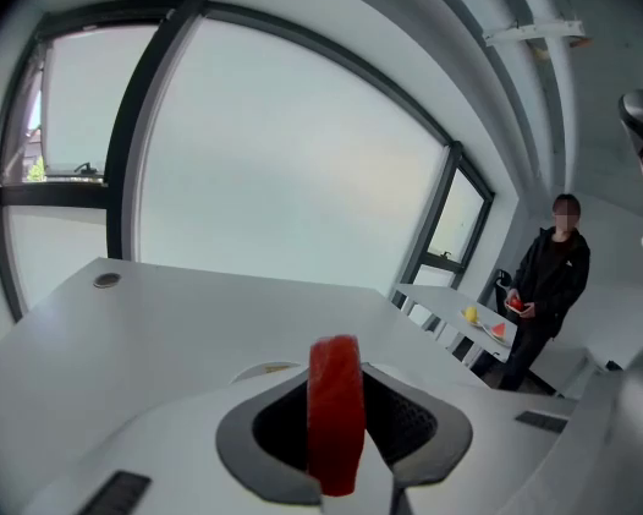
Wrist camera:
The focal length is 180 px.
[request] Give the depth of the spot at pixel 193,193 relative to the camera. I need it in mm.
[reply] 670
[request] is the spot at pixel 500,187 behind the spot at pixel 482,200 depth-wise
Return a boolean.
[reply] false
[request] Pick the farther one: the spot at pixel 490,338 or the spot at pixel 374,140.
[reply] spot at pixel 374,140
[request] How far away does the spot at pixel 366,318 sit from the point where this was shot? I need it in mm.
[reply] 476
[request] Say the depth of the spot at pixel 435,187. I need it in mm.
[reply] 1121
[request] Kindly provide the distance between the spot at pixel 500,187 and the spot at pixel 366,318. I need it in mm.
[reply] 1874
